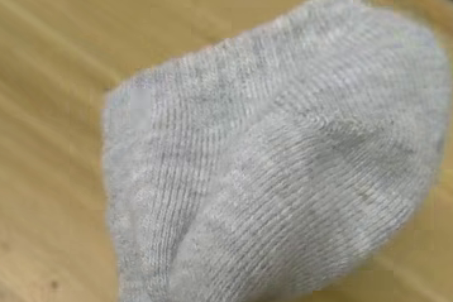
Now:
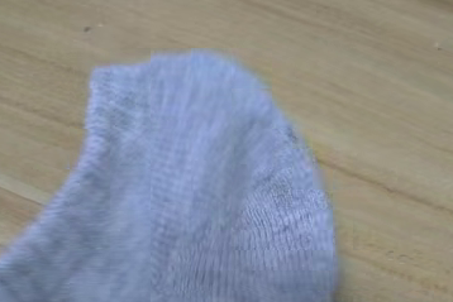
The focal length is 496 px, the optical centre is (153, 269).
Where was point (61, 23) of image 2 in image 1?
out of view
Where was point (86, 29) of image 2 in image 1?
out of view
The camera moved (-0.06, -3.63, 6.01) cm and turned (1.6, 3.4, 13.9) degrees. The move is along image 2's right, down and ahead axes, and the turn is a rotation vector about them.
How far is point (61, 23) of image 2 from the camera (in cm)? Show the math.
Same point in image 1: out of view, so can't triangulate
Depth by eye: about 13.4 cm
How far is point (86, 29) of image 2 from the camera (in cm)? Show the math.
Same point in image 1: out of view, so can't triangulate
Depth by eye: about 13.4 cm
